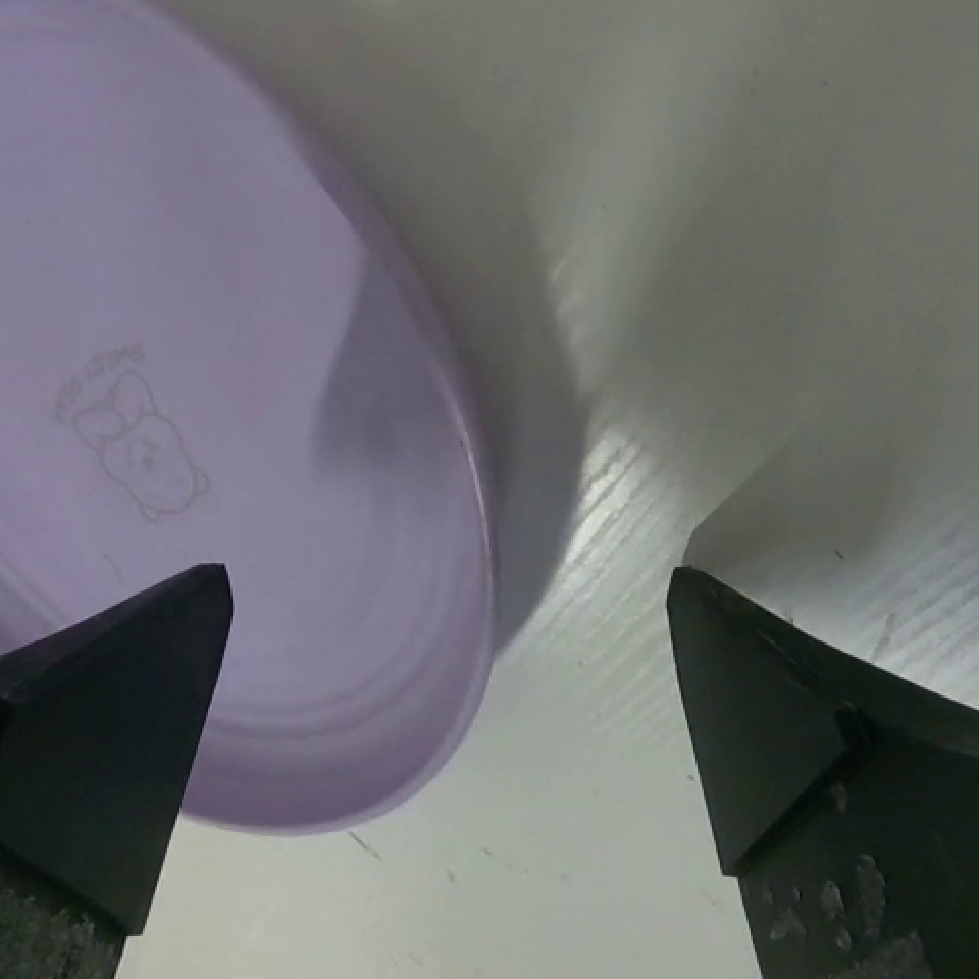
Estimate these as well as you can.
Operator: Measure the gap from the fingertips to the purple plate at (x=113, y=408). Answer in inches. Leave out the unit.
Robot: 3.7
